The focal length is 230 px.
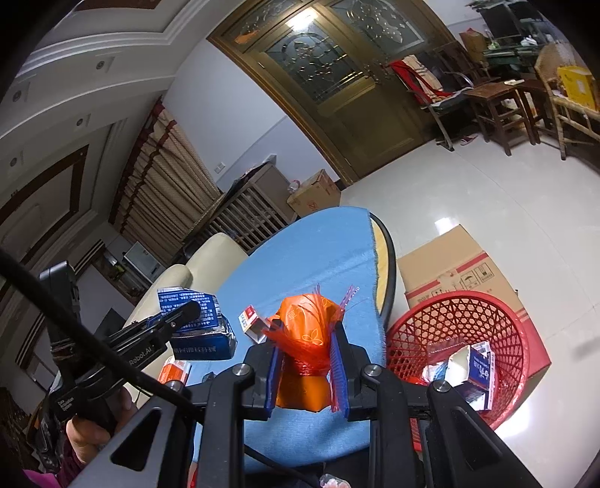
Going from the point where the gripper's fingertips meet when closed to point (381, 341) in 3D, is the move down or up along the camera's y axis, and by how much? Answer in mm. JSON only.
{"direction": "down", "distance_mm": 72}

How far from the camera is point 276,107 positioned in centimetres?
226.1

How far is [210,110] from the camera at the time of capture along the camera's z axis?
2.346 meters

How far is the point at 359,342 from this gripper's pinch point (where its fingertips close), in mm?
228

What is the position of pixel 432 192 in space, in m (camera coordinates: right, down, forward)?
(1.009, -0.563, 1.530)

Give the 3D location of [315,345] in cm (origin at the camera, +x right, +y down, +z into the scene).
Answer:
(0.6, 3.9, 10.6)

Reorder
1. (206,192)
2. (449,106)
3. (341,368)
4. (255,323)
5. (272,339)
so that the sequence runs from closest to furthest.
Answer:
(341,368)
(272,339)
(255,323)
(449,106)
(206,192)

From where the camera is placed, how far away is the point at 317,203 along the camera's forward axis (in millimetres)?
2530

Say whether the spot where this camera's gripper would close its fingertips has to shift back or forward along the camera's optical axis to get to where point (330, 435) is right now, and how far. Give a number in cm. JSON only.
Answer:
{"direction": "forward", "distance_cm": 12.6}

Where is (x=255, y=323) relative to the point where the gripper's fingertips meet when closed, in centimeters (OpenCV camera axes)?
(-10.7, 9.2, 36.1)

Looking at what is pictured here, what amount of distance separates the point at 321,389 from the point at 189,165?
3.519 meters

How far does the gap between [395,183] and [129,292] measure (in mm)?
4546

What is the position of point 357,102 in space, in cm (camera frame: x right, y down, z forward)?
(61.4, -183.5, 209.0)

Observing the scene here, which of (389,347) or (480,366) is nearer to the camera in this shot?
(480,366)

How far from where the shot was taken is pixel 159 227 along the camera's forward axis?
357.2 centimetres

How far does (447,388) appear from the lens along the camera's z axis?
6.2cm

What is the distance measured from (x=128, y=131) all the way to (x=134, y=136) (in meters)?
0.232

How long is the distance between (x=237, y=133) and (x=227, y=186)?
2.649 feet

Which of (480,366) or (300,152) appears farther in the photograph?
(300,152)

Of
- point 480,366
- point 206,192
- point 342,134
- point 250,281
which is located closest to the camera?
point 480,366

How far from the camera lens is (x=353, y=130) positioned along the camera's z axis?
233.9 centimetres

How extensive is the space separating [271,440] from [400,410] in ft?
1.148

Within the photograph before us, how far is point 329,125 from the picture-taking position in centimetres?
234.3

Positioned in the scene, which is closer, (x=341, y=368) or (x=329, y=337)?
(x=341, y=368)

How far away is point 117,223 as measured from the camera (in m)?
3.612

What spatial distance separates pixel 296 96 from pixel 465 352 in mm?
2834

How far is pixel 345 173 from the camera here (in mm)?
2690
